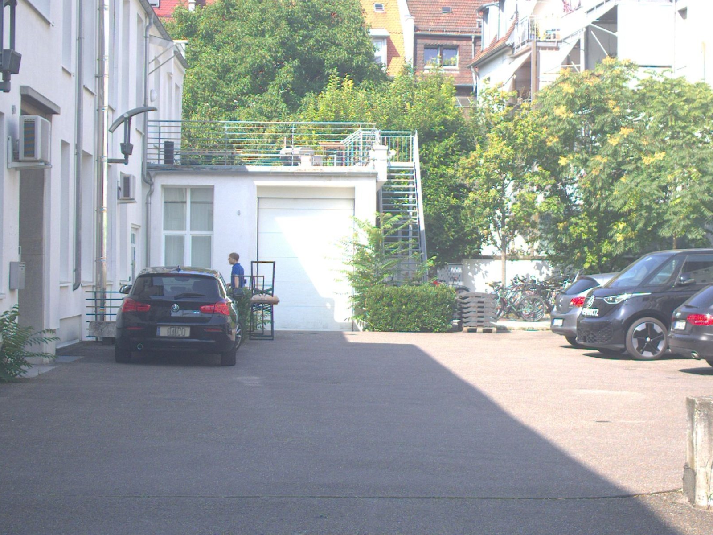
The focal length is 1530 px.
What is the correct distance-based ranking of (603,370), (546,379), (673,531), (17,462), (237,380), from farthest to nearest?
(603,370), (546,379), (237,380), (17,462), (673,531)

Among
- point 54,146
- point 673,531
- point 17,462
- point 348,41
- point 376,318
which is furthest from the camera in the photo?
point 348,41

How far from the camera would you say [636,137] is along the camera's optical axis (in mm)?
43188

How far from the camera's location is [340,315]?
38.6 m

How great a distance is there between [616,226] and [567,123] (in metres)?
3.40

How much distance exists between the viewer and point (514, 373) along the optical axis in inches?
898

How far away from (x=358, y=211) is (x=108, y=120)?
35.5 ft

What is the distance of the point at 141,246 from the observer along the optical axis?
115 ft

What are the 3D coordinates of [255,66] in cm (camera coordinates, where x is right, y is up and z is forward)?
(-445, 883, 6745)

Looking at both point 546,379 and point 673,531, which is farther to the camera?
point 546,379

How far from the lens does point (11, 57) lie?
57.0 ft

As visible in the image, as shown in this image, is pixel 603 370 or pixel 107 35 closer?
pixel 603 370

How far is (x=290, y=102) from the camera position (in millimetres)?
66453

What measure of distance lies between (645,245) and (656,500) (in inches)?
1392

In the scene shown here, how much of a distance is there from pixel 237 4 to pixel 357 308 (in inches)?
1393

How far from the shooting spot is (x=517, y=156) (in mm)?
43887

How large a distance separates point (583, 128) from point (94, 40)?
20.7 metres

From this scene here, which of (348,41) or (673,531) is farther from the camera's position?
(348,41)

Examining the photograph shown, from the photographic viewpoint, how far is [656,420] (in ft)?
52.7

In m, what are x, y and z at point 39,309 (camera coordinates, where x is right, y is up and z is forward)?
(-4.32, -0.57, 20.78)

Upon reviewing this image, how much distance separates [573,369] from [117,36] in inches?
438

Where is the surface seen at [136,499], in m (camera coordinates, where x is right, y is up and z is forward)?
(-1.31, -1.37, 9.08)

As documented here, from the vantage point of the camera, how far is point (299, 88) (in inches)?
2626
